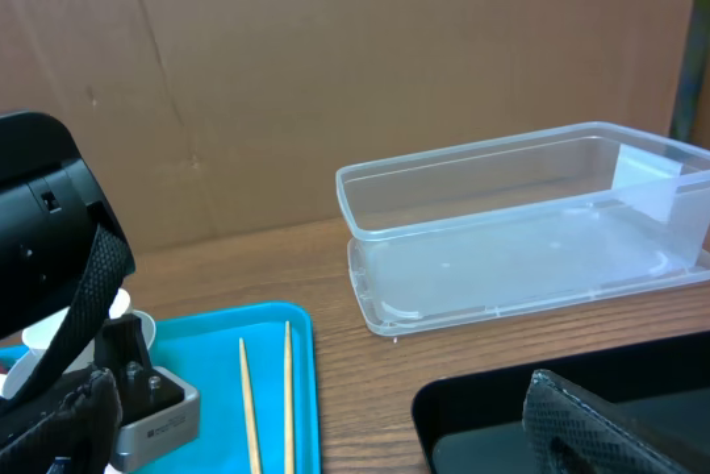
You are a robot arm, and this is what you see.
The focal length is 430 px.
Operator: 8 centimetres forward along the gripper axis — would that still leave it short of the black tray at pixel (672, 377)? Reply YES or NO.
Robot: YES.
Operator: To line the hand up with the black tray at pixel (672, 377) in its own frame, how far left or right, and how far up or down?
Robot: Right 22.9 centimetres and down 12.7 centimetres.
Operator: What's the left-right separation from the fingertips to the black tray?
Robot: Right 22.9 centimetres.
